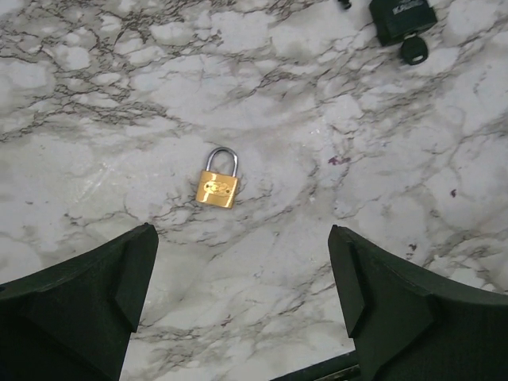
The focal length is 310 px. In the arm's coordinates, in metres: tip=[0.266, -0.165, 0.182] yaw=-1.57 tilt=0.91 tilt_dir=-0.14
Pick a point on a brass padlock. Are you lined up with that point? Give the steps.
Brass padlock: at (217, 188)
Going straight down, the gripper lands at: (219, 216)
Error right in the image: about -0.003 m
Error up in the image: about 0.028 m
Image right, in the arm's axes = (cos(yaw), sin(yaw)) = (cos(-1.57), sin(-1.57)) = (0.001, -1.000)
Image up, in the arm's axes = (-sin(yaw), cos(yaw)) = (1.000, 0.001)
Move = error right * image right + error up * image up = -0.003 * (0.001, -1.000) + 0.028 * (1.000, 0.001) = (0.028, 0.003) m
Goal = tip + move = (0.266, -0.165) + (0.028, 0.003) = (0.294, -0.162) m
Length of the move = sqrt(0.028^2 + 0.003^2) = 0.028 m
Lined up (within 0.02 m)? 0.028 >= 0.02, so no
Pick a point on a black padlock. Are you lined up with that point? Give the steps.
Black padlock: at (399, 19)
Going straight down, the gripper lands at: (219, 216)
Error right in the image: about 0.177 m
Error up in the image: about 0.199 m
Image right, in the arm's axes = (cos(yaw), sin(yaw)) = (cos(-1.57), sin(-1.57)) = (0.001, -1.000)
Image up, in the arm's axes = (-sin(yaw), cos(yaw)) = (1.000, 0.001)
Move = error right * image right + error up * image up = 0.177 * (0.001, -1.000) + 0.199 * (1.000, 0.001) = (0.199, -0.177) m
Goal = tip + move = (0.266, -0.165) + (0.199, -0.177) = (0.465, -0.342) m
Length of the move = sqrt(0.199^2 + (-0.177)^2) = 0.266 m
Lined up (within 0.02 m)? 0.266 >= 0.02, so no
